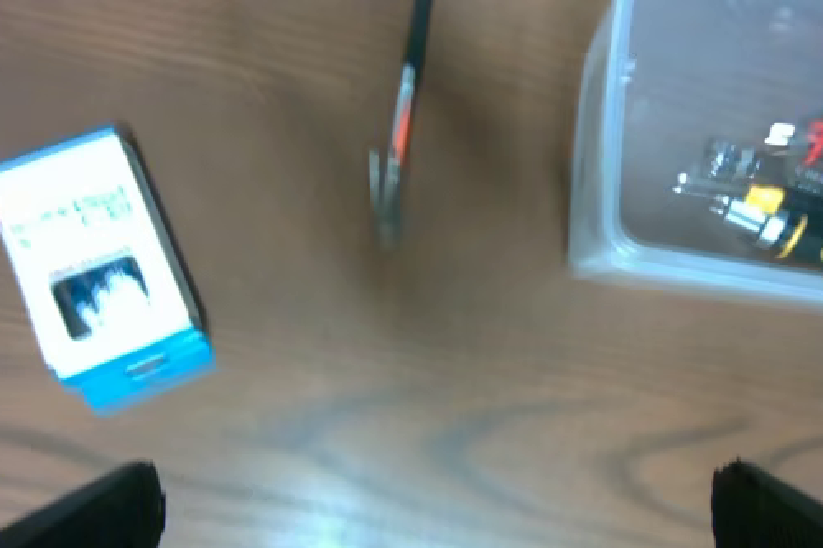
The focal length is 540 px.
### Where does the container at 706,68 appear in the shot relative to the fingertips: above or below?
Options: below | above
above

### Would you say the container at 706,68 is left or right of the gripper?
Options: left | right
right

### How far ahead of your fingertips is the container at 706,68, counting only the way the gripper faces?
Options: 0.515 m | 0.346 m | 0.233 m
0.346 m

